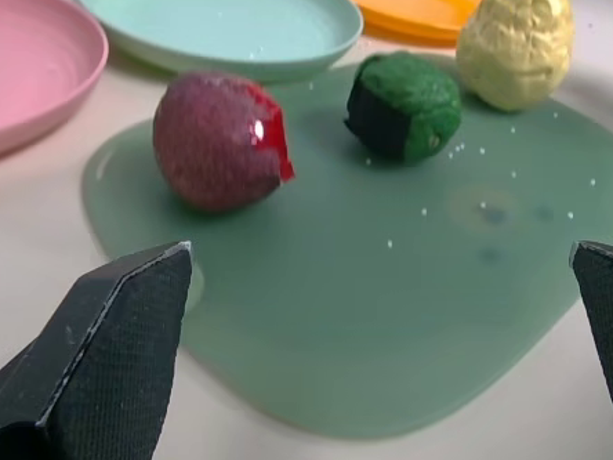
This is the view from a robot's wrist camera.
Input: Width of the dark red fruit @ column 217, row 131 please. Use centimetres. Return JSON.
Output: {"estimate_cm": 5.3}
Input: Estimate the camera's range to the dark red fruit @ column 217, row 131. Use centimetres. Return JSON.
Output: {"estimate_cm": 20.6}
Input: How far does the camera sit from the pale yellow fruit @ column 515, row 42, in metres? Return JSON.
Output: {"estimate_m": 0.323}
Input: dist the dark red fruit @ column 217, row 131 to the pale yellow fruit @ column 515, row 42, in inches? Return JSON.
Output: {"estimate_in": 8.1}
